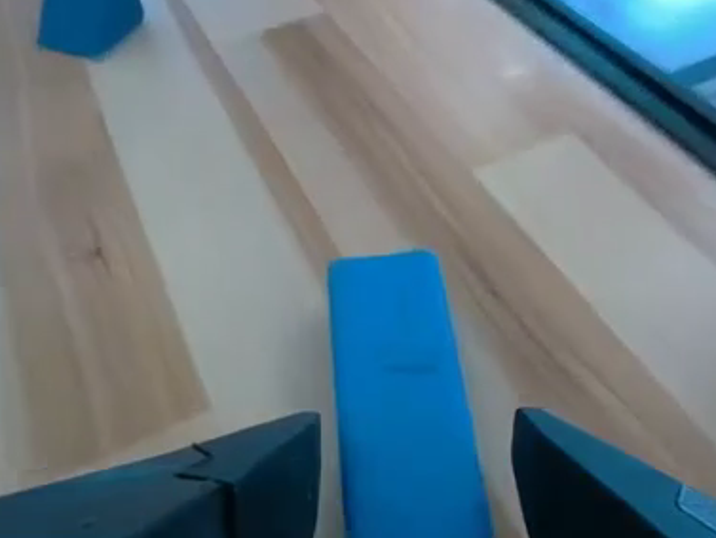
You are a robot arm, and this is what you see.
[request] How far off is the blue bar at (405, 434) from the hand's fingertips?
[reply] About 0.4 in.
